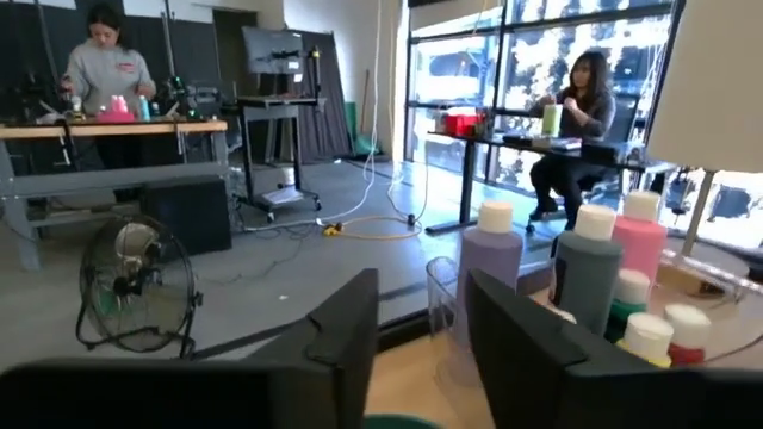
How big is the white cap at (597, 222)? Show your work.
Physical size ≈ 2.6 cm
Edge pixels: (578, 217), (612, 226)
Size in the image = √((612 − 578)² + (226 − 217)²) = 35 px
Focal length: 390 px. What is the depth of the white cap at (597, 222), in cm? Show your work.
Distance from the camera = focal length × physical size / size in the image = 390 × 2.6 / 35 = 29.0 cm
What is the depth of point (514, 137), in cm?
231.4
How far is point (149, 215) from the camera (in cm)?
232.2
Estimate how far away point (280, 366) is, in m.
0.036
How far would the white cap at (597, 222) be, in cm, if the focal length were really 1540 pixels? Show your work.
Distance from the camera = focal length × physical size / size in the image = 1540 × 2.6 / 35 = 114.4 cm
